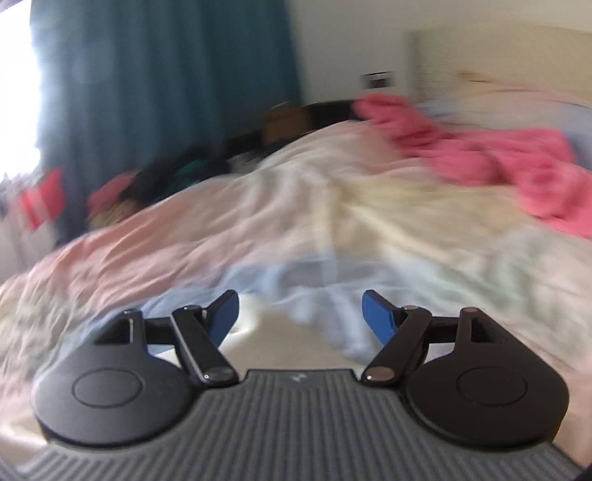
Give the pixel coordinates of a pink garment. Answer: (500, 163)
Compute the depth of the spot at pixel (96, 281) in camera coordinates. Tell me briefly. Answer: The spot at pixel (96, 281) sits 0.352 m from the camera.
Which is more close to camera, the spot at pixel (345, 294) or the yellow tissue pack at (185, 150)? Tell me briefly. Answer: There isn't a yellow tissue pack in this view.
